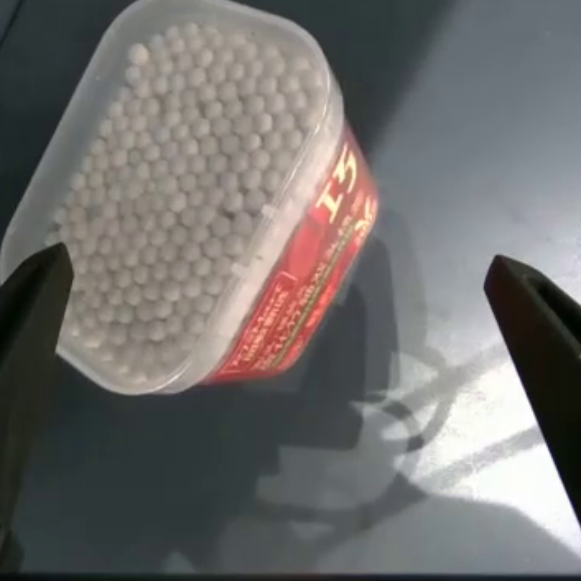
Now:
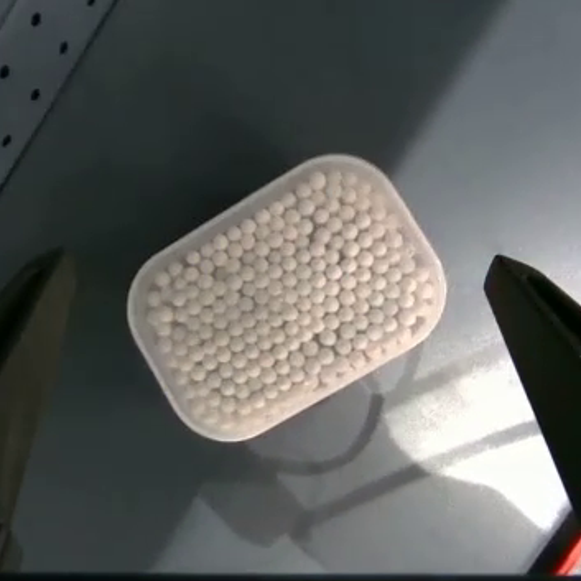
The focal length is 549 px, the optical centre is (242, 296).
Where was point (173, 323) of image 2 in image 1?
moved
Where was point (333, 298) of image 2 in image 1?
moved
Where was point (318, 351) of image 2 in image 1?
moved
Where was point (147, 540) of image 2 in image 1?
out of view
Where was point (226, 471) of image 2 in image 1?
[176, 512]
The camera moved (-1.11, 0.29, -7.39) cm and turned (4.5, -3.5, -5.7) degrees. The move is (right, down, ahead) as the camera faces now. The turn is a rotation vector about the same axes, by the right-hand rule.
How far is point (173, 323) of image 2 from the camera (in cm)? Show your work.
In image 1: it moved, so can't triangulate
Estimated depth ≈ 17.0 cm
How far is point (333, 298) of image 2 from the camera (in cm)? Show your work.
In image 1: it moved, so can't triangulate
Estimated depth ≈ 16.6 cm
